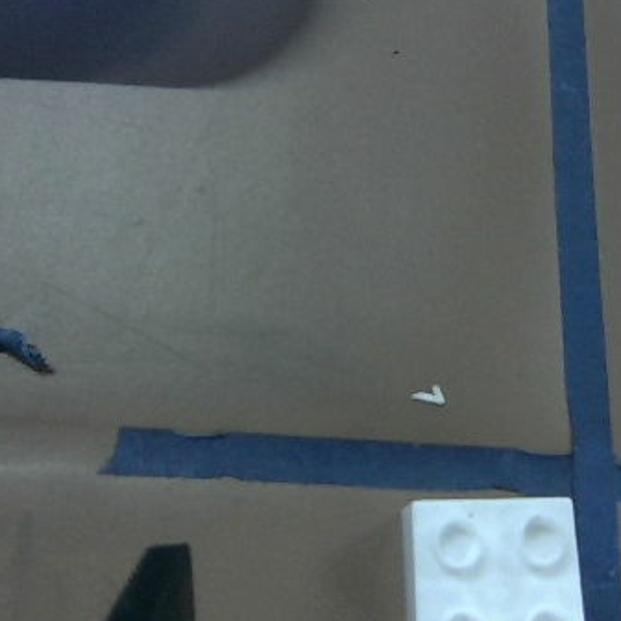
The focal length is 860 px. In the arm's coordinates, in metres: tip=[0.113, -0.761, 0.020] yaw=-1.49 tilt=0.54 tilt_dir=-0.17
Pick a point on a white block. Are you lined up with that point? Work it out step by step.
White block: pixel (494, 588)
Where the gripper would land: (443, 564)
Offset right in the image ≈ 0.010 m
Offset up in the image ≈ -0.005 m
Image right, in the arm's axes = (cos(yaw), sin(yaw)) = (cos(-1.49), sin(-1.49)) = (0.081, -0.997)
Image up, in the arm's axes = (-sin(yaw), cos(yaw)) = (0.997, 0.081)
Move = offset right · image right + offset up · image up = 0.010 · (0.081, -0.997) + (-0.005) · (0.997, 0.081) = (-0.004, -0.010) m
Goal = tip + move = (0.113, -0.761) + (-0.004, -0.010) = (0.109, -0.771) m
Length of the move = √((-0.004)² + (-0.010)²) = 0.011 m
Lined up (within 0.02 m)? 0.011 < 0.02, so yes
